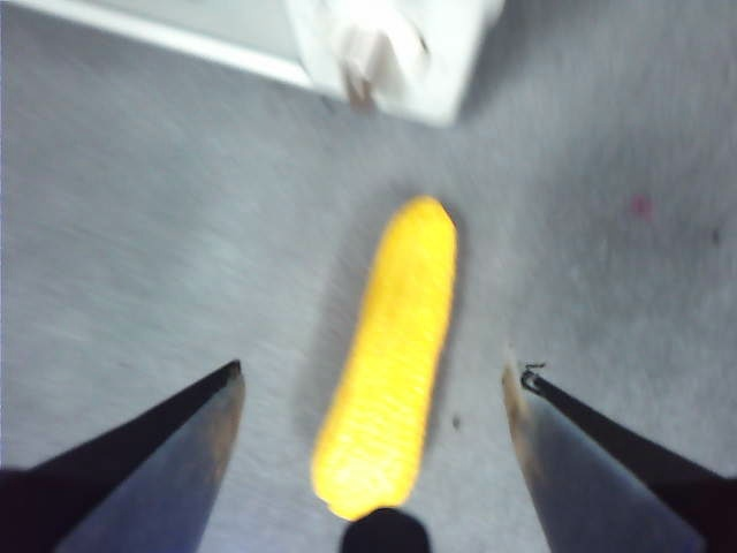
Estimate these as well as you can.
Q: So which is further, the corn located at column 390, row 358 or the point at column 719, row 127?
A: The point at column 719, row 127
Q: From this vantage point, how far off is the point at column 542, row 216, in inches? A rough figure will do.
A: 10 in
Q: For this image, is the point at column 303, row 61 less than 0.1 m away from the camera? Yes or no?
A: No
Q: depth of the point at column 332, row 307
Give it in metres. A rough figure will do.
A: 0.24 m
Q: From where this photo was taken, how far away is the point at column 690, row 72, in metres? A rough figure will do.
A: 0.25 m
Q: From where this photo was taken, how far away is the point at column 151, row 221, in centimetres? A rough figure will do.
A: 25 cm
